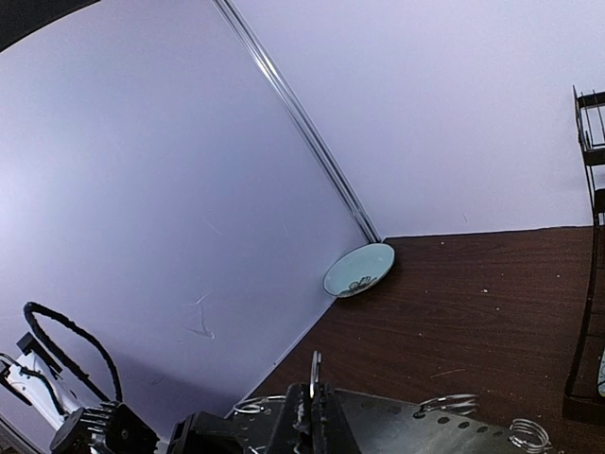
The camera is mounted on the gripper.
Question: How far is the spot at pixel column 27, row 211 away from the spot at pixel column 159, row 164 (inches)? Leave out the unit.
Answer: 11.7

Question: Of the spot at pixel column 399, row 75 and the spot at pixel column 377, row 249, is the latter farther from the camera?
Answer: Yes.

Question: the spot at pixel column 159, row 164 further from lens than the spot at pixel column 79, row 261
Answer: Yes.

